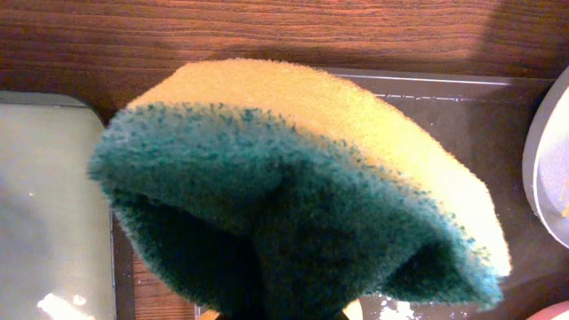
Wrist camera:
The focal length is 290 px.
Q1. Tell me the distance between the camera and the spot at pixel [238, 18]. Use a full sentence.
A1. Measured from the camera, the spot at pixel [238, 18] is 19.3 cm away.

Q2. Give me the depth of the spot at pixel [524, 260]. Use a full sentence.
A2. Relative to the camera, the spot at pixel [524, 260] sits at a depth of 23.9 cm.

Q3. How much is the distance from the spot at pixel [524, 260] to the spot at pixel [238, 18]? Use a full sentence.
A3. The real-world distance between the spot at pixel [524, 260] and the spot at pixel [238, 18] is approximately 29.6 cm.

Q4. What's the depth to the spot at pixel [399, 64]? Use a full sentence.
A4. The spot at pixel [399, 64] lies at roughly 20.7 cm from the camera.

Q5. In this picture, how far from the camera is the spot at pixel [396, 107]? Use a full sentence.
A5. The camera sees the spot at pixel [396, 107] at a depth of 20.9 cm.

